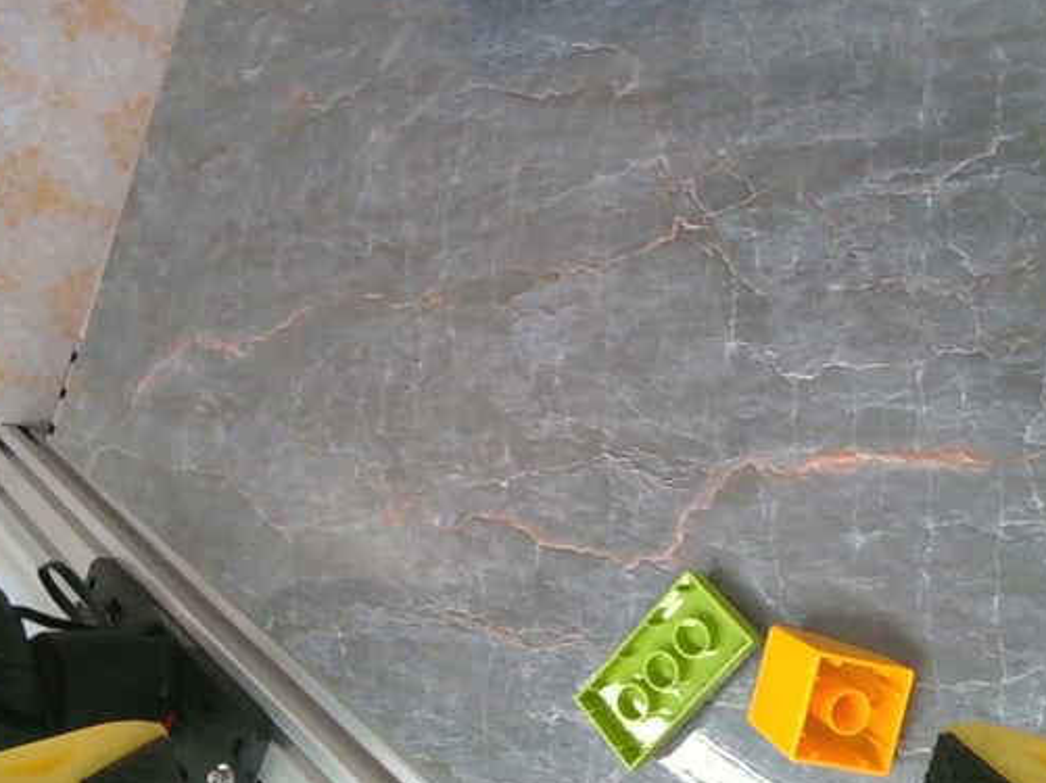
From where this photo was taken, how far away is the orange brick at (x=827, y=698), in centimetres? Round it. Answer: 23
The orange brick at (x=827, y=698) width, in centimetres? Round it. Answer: 4
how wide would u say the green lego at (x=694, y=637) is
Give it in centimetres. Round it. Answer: 3
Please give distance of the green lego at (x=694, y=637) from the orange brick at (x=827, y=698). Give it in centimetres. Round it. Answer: 5
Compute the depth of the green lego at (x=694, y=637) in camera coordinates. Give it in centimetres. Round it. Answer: 27
